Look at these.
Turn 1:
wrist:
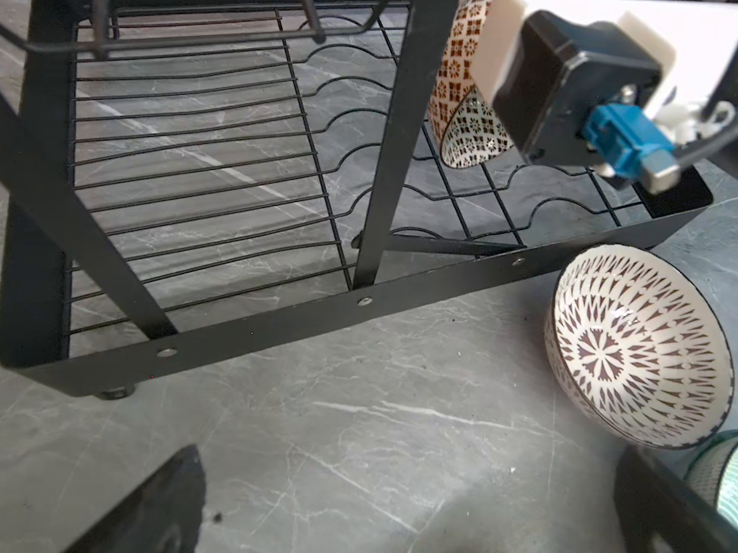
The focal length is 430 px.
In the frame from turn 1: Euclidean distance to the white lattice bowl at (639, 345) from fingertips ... 25.6 centimeters
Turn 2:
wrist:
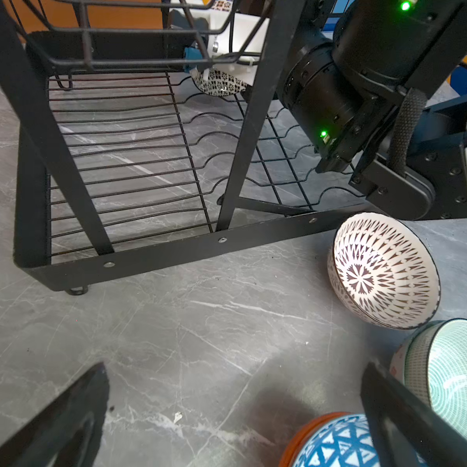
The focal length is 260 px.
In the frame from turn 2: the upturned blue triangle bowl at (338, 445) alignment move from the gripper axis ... right by 8.0 centimeters / down by 14.3 centimeters
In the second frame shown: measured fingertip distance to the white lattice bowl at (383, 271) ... 27.1 centimeters
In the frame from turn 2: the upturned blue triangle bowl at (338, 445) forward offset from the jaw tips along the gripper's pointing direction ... 4.8 centimeters
